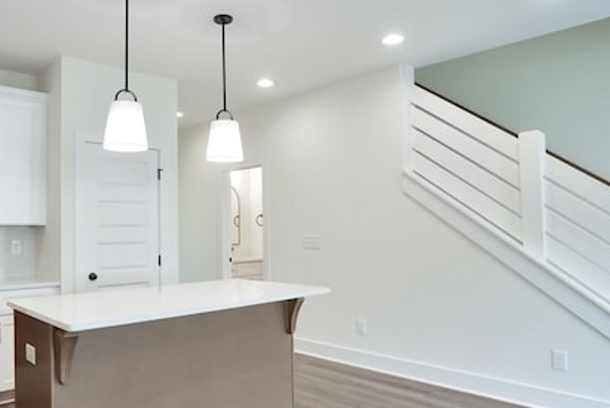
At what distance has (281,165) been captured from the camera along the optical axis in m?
5.31

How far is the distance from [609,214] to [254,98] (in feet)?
11.1

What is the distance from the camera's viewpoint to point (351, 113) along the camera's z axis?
4.73m

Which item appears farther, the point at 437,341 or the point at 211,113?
the point at 211,113

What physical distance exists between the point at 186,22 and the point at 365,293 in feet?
9.27

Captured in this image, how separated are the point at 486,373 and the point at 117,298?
2902 millimetres

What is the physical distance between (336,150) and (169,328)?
2739 mm

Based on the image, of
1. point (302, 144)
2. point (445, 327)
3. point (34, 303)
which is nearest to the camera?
point (34, 303)

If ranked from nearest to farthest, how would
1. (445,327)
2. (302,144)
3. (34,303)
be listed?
(34,303)
(445,327)
(302,144)

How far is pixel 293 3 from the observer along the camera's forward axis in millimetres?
3121

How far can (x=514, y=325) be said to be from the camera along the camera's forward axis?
3.84 metres

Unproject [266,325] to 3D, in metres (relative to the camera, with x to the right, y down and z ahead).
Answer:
(-0.27, 0.83, 3.24)

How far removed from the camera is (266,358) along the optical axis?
127 inches

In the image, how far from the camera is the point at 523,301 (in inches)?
150

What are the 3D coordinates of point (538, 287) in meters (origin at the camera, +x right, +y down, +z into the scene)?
(1.66, 0.61, 3.73)

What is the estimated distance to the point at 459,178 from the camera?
428 cm

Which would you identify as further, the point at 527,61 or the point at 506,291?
the point at 527,61

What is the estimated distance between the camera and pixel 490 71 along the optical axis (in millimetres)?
5046

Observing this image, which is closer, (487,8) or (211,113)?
(487,8)

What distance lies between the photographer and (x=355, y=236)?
15.3ft

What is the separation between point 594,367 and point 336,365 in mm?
2027

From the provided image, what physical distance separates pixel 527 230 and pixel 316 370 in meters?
2.12

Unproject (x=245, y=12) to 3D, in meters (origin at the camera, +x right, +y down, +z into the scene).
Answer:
(-0.40, -1.26, 3.18)
